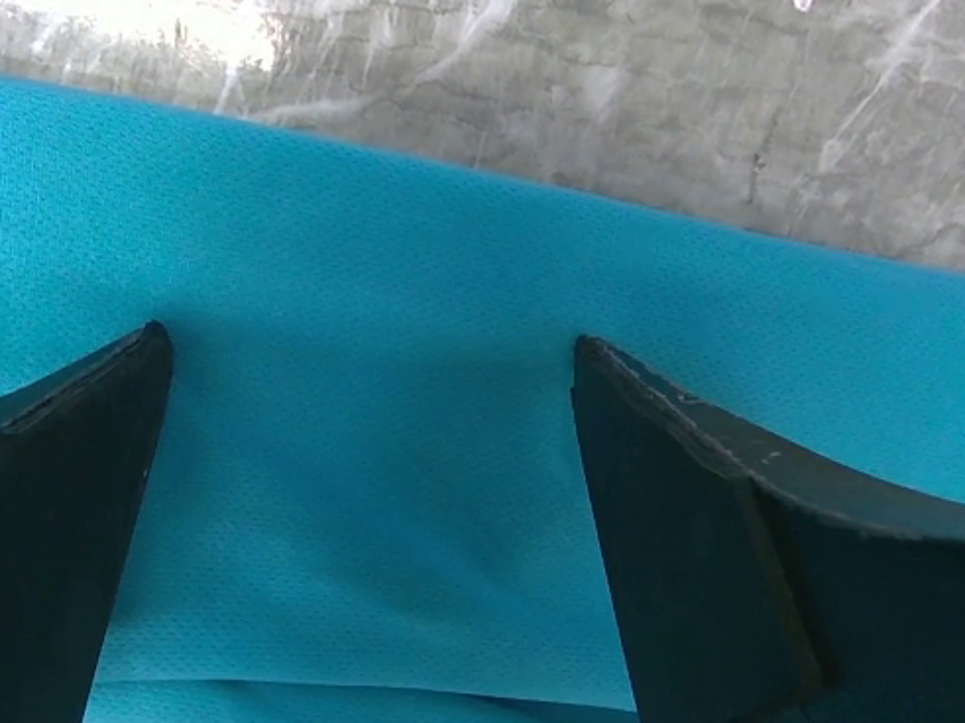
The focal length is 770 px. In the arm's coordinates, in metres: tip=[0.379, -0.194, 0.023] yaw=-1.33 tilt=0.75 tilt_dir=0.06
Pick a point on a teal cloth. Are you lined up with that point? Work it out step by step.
Teal cloth: at (368, 547)
Where the gripper would land if it went straight down: (364, 343)
Gap right in the image ≈ 0.001 m
Gap up in the image ≈ -0.042 m
Image right, in the arm's axes = (cos(yaw), sin(yaw)) = (cos(-1.33), sin(-1.33)) = (0.238, -0.971)
Image up, in the arm's axes = (-sin(yaw), cos(yaw)) = (0.971, 0.238)
Move = gap right × image right + gap up × image up = 0.001 × (0.238, -0.971) + (-0.042) × (0.971, 0.238) = (-0.041, -0.011) m
Target = tip + move = (0.379, -0.194) + (-0.041, -0.011) = (0.338, -0.205) m
Distance to move = √((-0.041)² + (-0.011)²) = 0.042 m
Lined up (within 0.02 m)? 0.042 ≥ 0.02, so no
